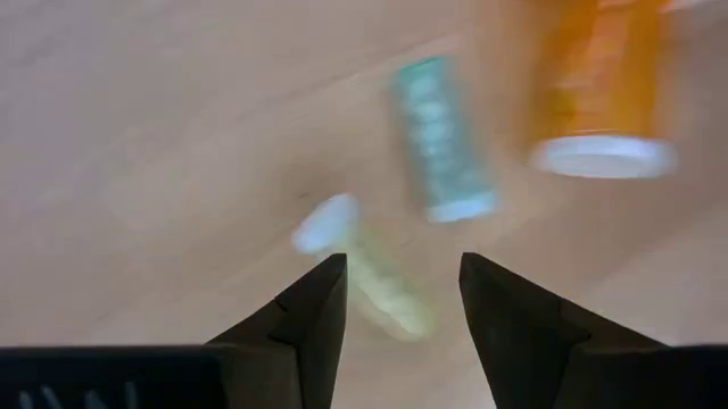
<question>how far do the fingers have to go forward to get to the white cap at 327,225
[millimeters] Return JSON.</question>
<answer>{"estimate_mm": 48}</answer>
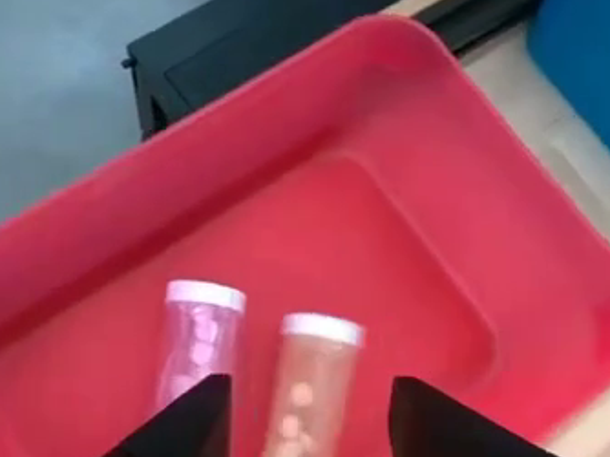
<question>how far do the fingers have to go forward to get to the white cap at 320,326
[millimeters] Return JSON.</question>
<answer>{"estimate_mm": 88}</answer>
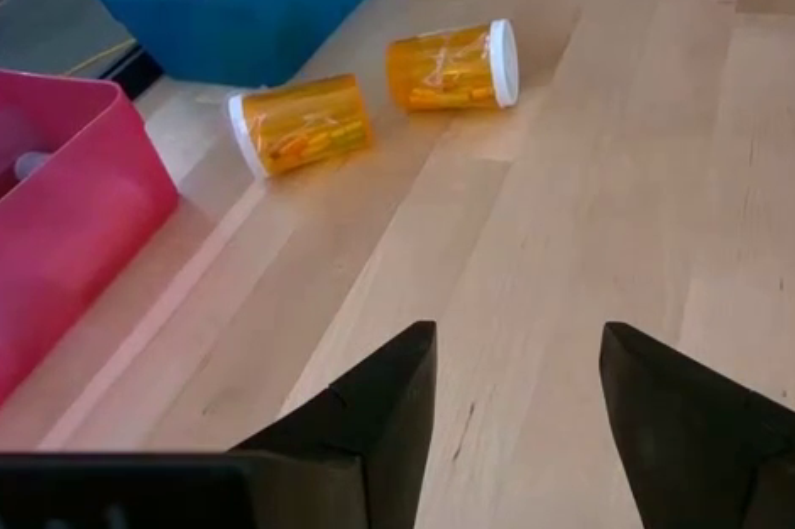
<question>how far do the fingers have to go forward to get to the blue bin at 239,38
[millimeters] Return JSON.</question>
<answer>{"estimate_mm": 274}</answer>
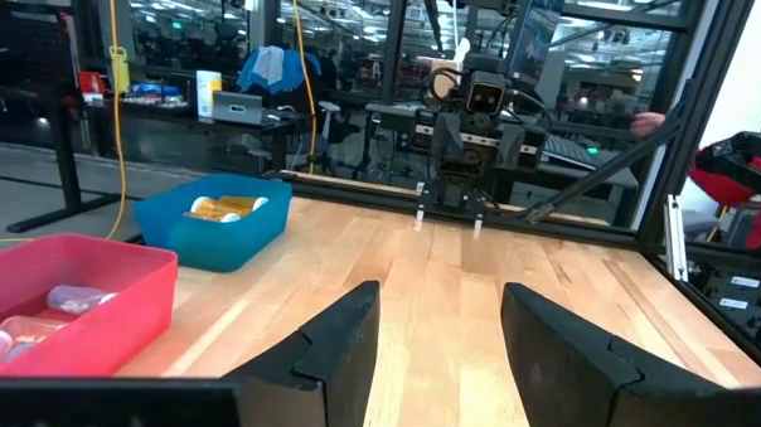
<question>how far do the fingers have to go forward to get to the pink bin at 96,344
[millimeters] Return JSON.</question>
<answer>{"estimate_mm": 145}</answer>
